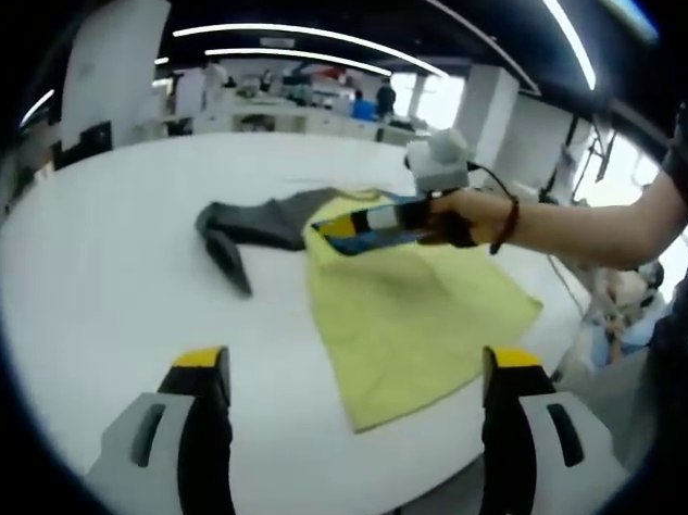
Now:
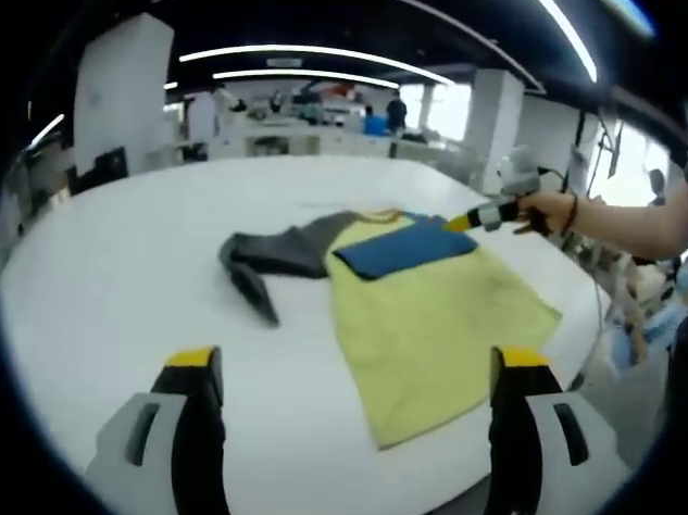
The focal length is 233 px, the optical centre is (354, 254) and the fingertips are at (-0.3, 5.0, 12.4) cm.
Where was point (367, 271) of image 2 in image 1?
[346, 246]
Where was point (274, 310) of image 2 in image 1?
[248, 280]
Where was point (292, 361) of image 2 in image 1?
[265, 334]
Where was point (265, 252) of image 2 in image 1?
[243, 222]
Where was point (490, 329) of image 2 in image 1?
[470, 315]
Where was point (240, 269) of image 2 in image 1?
[216, 238]
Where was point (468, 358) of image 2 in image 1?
[448, 342]
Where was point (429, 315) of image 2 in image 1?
[408, 295]
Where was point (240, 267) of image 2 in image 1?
[216, 236]
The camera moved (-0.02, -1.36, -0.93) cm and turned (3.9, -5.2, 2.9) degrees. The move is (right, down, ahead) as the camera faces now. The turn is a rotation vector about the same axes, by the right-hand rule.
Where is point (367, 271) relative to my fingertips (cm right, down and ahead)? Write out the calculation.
Match in image 1: (346, 246)
Lens distortion: small
Corrected for the turn = (346, 246) rotated by (-3.9, 5.2, -2.9) degrees = (367, 262)
Parallax in y = 262 − 271 = -9 px, too small to triangulate
Estimated depth ≈ 34.2 cm
Right of the camera = (x − centre x) × depth / focal length = (367 − 354) × 34.2 / 233 = 1.9 cm
Down from the camera = (y − centre y) × depth / focal length = (271 − 254) × 34.2 / 233 = 2.5 cm
Offset = (right, down, depth) − fingertips = (1.9, 2.5, 34.2) − (-0.3, 5.0, 12.4) = (2.2, -2.5, 21.8) cm
Between the fingers? no
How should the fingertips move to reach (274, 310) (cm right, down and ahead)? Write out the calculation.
Match in image 1: (248, 280)
Lens distortion: small
Corrected for the turn = (248, 280) rotated by (-3.9, 5.2, -2.9) degrees = (273, 300)
Parallax in y = 300 − 310 = -10 px
Pixels from centre = 300 − 254 = 46 px
Depth = (focal length × move down − pixels from centre × move ahead) / parallax = (233 × (-1.36) − 46 × (-0.93)) / (-10) = (-316.88 − (-42.78)) / (-10) = -274.1 / (-10) = 27.4 cm
Right of the camera ≈ -10.0 cm
Down from the camera ≈ 7.1 cm
Offset = (right, down, depth) − fingertips = (-10.0, 7.1, 27.4) − (-0.3, 5.0, 12.4) = (-9.7, 2.1, 15.0) cm
Between the fingers? no
